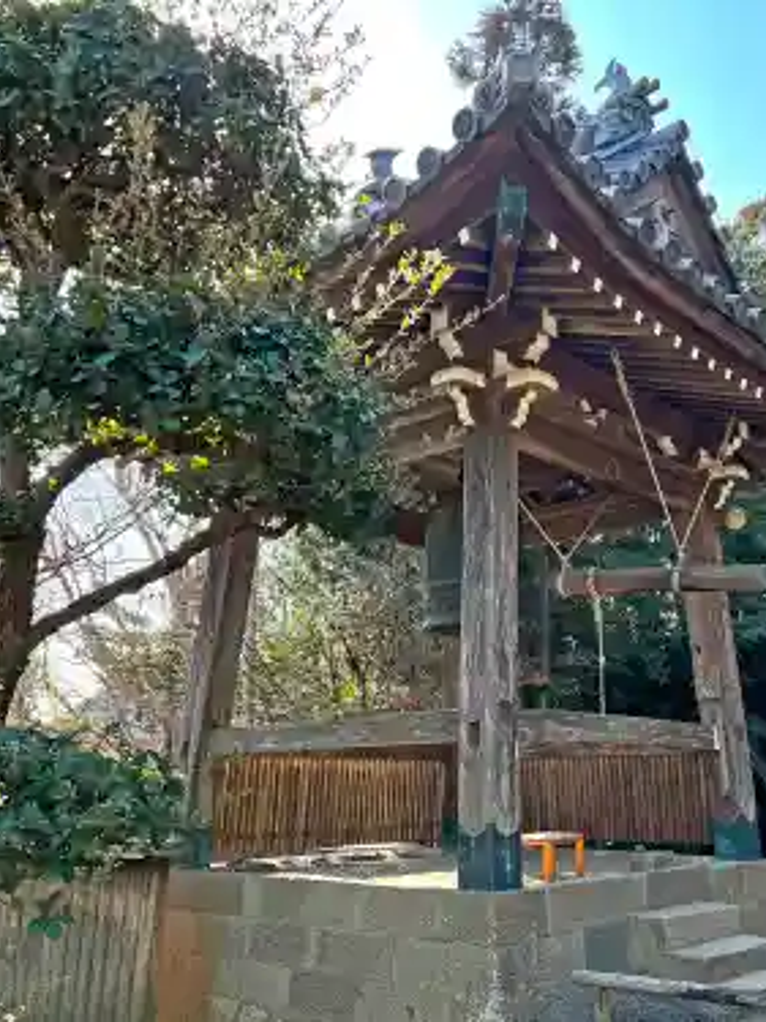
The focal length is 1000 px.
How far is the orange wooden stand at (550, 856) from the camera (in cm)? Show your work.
Opposite edges: (521, 844), (586, 844)
True size ≈ 33.1 cm
Size in the image = 586 − 521 = 65 px
Depth = focal length × true size / size in the image = 1000 × 33.1 / 65 = 509.2 cm
